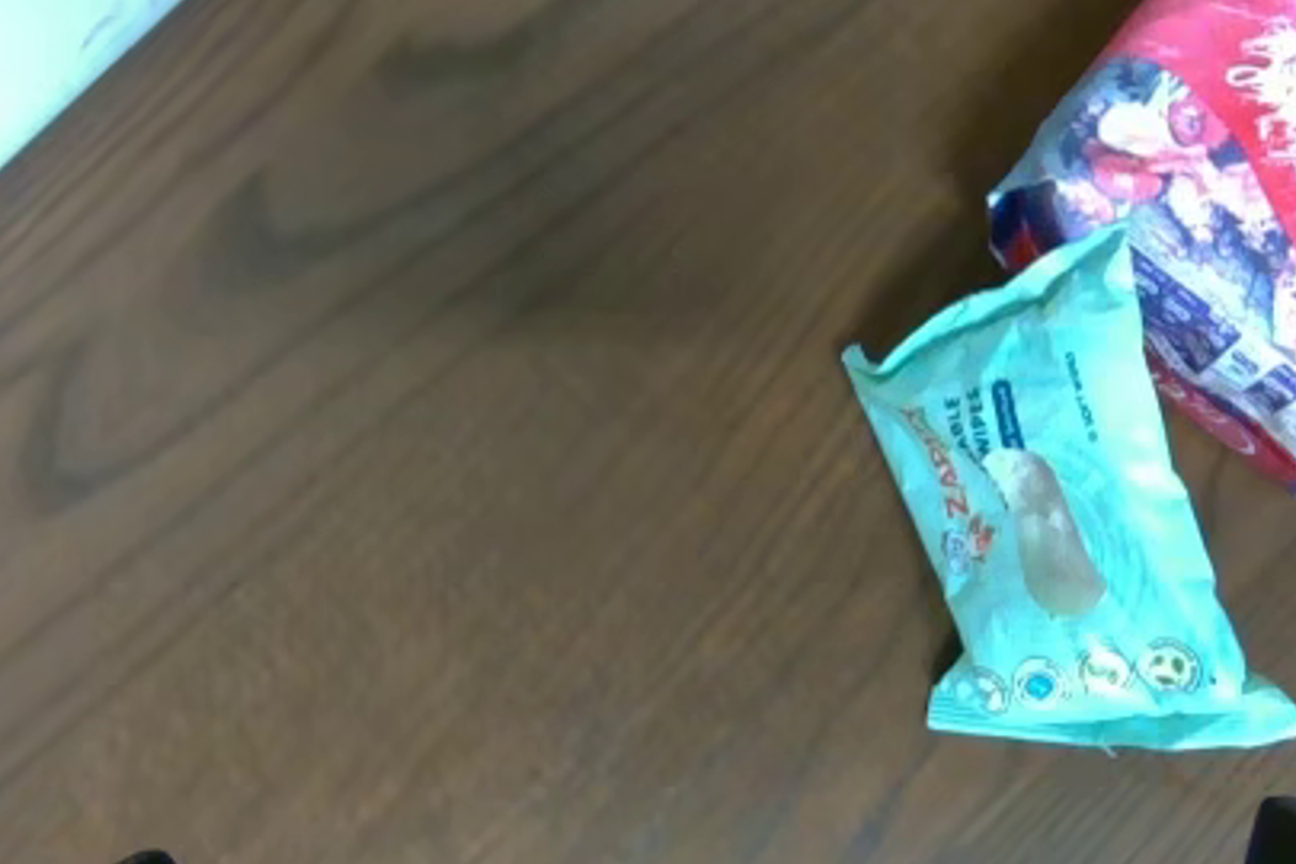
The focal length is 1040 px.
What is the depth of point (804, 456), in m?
0.295
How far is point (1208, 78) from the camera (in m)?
0.235
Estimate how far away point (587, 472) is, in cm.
30.2
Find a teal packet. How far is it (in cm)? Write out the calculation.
Position in the image: (1012, 404)
Opposite edges: (962, 303), (1123, 745)
Size in the image = sqrt((1123 - 962)**2 + (745 - 303)**2) = 470 px
Physical size ~ 11.6 cm
Depth = focal length * physical size / size in the image = 1040 * 11.6 / 470 = 25.7 cm
